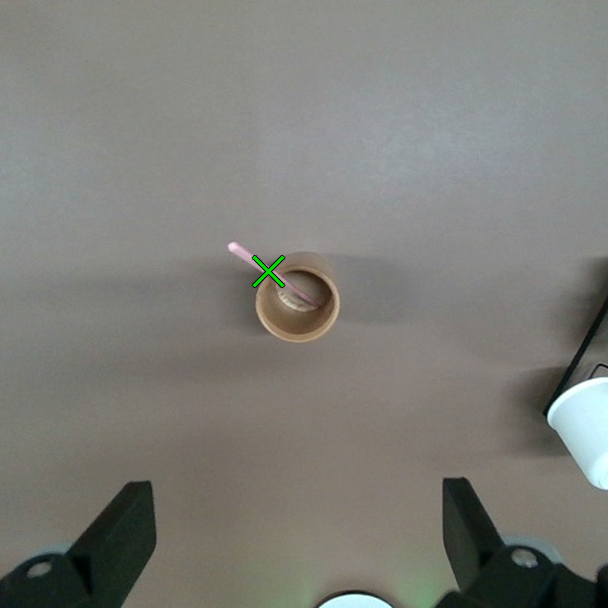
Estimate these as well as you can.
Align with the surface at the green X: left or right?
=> Left.
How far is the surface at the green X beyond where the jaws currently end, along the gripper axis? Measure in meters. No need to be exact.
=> 0.30 metres.
